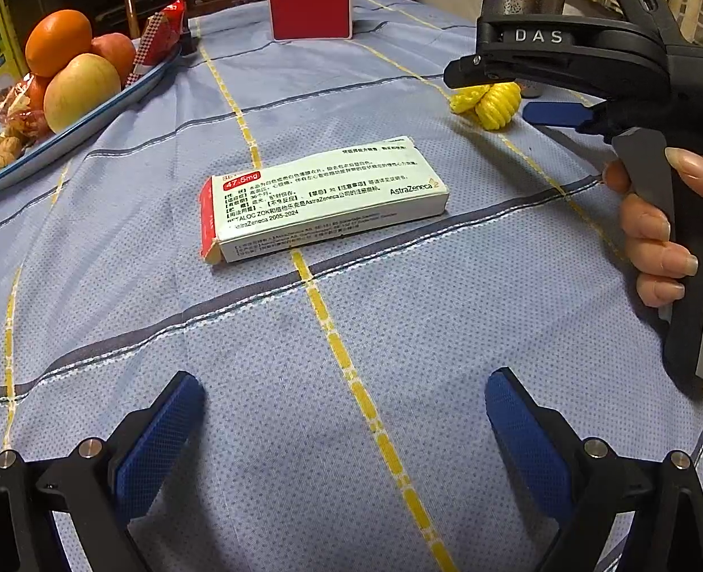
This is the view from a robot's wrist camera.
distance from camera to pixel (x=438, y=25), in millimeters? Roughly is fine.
About 371 millimeters
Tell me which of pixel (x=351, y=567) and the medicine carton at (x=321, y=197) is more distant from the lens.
The medicine carton at (x=321, y=197)
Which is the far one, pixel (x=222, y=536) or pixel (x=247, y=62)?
Pixel (x=247, y=62)
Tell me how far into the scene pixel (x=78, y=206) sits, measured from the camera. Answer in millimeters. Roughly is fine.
About 162 millimeters
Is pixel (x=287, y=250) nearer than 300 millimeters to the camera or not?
Yes
